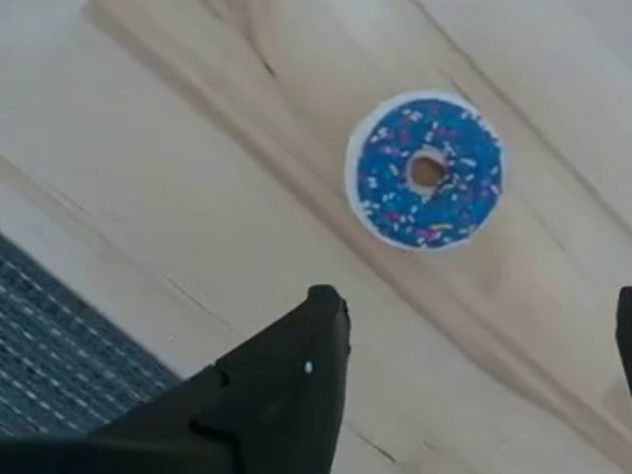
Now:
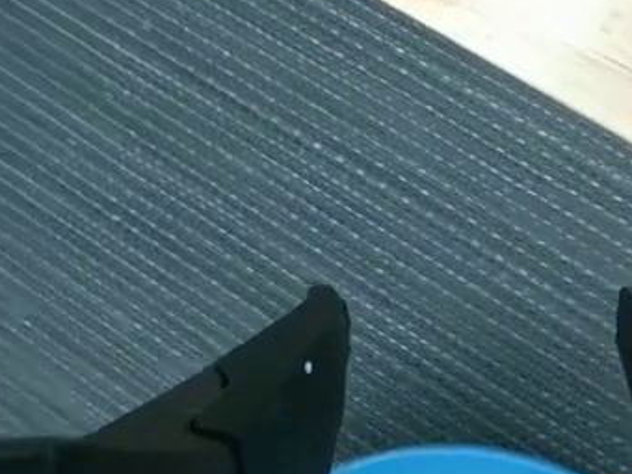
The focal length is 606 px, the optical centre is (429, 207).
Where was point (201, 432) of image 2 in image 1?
on the gripper
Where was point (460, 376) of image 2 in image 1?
out of view
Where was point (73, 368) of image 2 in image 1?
out of view
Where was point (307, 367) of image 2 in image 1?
on the gripper
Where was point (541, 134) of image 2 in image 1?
[82, 353]
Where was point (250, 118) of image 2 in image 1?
out of view
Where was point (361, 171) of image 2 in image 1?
out of view
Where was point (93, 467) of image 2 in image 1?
on the gripper
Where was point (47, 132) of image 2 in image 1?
out of view
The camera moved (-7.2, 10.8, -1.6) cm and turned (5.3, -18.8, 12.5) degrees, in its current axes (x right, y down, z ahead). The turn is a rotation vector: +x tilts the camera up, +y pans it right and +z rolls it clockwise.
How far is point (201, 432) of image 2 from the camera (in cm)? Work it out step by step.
Match in image 1: it moves with the camera, so can't triangulate
Depth ≈ 5.9 cm
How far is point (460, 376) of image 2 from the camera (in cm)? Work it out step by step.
Match in image 1: out of view, so can't triangulate
Depth ≈ 23.5 cm
